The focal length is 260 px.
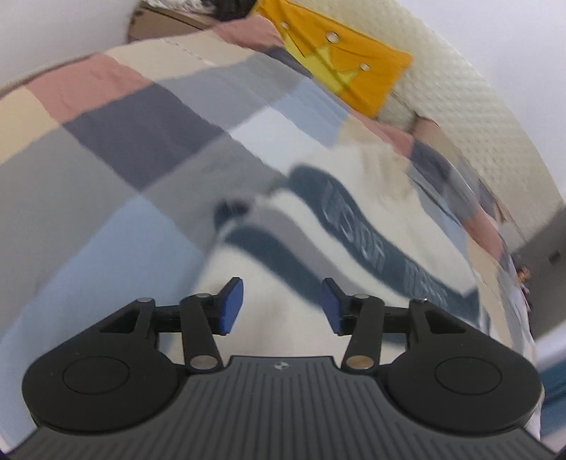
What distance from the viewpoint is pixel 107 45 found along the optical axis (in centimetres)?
75.0

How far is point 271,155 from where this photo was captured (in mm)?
396

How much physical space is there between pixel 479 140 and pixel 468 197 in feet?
1.25

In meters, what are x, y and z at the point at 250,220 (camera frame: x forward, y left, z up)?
(0.229, 0.028, 0.003)

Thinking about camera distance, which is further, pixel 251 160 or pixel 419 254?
pixel 419 254

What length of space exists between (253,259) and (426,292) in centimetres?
32.7

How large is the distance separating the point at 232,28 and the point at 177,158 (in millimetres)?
621

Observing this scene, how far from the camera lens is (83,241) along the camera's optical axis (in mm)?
178

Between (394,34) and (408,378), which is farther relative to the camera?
(394,34)

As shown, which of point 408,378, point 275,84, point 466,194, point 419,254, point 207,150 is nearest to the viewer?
point 408,378

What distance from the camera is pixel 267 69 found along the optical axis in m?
0.61

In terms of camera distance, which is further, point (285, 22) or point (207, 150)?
point (285, 22)

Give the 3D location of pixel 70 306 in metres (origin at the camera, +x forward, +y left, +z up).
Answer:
(0.144, 0.158, -0.062)

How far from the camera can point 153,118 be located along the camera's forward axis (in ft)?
1.02

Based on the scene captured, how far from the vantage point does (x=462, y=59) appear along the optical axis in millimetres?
744

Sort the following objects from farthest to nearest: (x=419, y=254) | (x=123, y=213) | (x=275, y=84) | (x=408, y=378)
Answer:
1. (x=275, y=84)
2. (x=419, y=254)
3. (x=123, y=213)
4. (x=408, y=378)

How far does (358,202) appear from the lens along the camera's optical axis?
0.37 meters

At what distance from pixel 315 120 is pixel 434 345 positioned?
1.925 feet

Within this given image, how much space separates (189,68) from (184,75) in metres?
0.05

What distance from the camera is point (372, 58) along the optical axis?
0.78 meters

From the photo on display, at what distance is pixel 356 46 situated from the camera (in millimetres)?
771

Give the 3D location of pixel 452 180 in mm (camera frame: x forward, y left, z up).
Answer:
(749, -566, 146)

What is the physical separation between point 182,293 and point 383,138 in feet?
2.42
